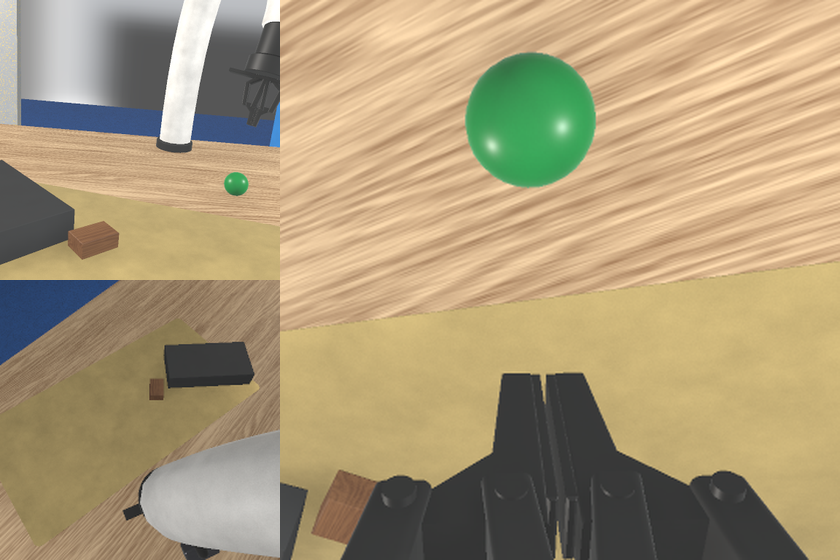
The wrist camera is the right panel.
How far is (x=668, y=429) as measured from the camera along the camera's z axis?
0.333m

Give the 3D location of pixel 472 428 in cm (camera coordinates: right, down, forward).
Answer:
(-5.1, 8.6, 33.9)

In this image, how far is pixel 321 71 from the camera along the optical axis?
8.10 inches

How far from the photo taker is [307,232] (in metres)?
0.252

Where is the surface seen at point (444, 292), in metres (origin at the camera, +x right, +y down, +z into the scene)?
(-0.054, 0.005, 0.272)

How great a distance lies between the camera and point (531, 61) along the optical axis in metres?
0.179

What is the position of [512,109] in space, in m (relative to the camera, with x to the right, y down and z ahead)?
(-0.014, -0.050, 0.174)

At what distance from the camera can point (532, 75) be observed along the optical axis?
176mm

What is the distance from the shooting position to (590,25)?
19.6 centimetres

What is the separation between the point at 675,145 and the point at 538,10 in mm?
69

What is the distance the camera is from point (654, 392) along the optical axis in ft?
1.027

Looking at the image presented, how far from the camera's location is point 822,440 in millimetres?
334

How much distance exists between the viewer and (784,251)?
25.4 cm
